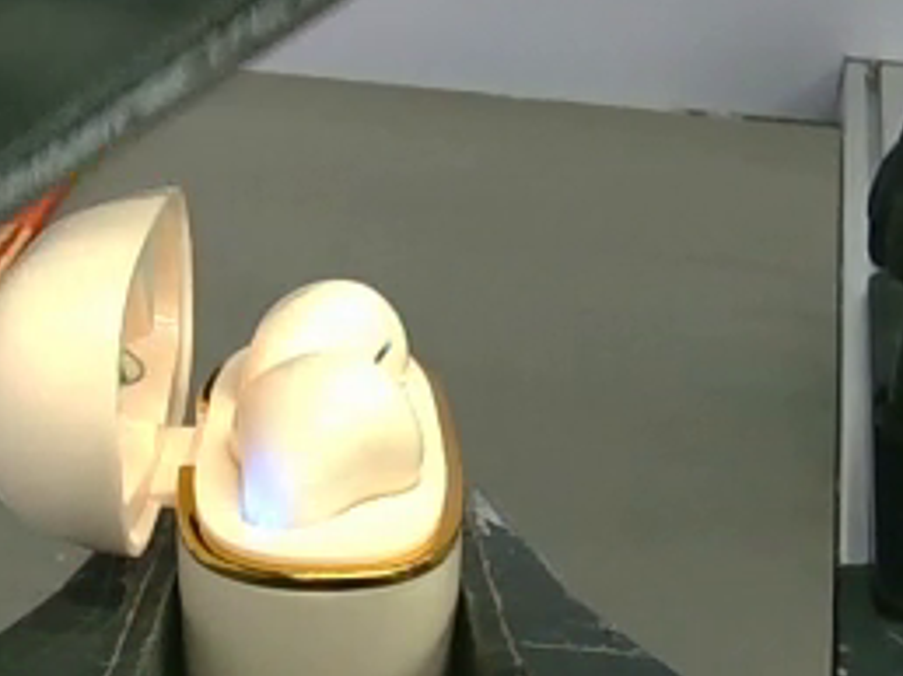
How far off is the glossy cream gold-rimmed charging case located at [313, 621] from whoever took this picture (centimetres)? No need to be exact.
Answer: 10
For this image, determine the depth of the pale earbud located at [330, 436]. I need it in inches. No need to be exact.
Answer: 4
